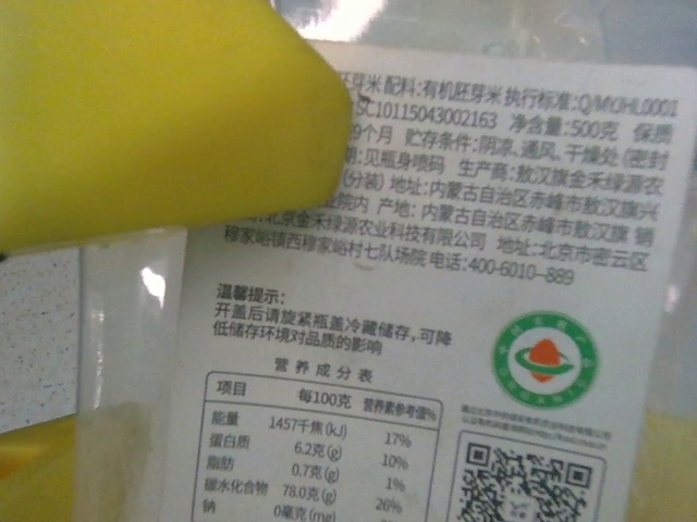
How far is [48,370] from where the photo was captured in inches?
13.73

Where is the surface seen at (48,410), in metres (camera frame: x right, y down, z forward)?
(-0.234, 0.113, 0.328)

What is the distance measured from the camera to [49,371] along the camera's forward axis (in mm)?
348

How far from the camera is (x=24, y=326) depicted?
37.6 centimetres

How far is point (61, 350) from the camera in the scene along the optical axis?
0.36 metres

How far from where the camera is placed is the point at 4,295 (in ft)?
1.30

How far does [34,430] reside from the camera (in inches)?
3.00

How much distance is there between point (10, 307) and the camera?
15.34 inches

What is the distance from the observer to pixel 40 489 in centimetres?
6.3

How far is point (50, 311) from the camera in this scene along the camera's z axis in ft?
1.26
